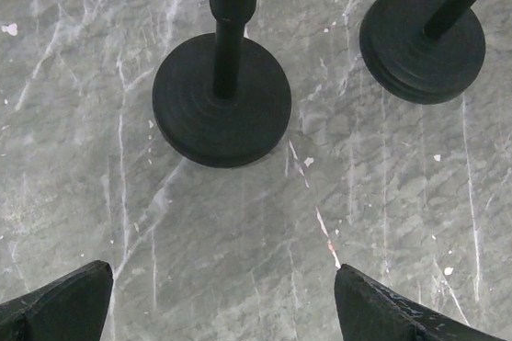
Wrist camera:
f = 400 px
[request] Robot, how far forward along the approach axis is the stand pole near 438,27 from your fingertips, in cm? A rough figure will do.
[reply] About 25 centimeters
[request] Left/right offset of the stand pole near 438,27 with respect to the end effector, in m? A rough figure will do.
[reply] Right: 0.17 meters
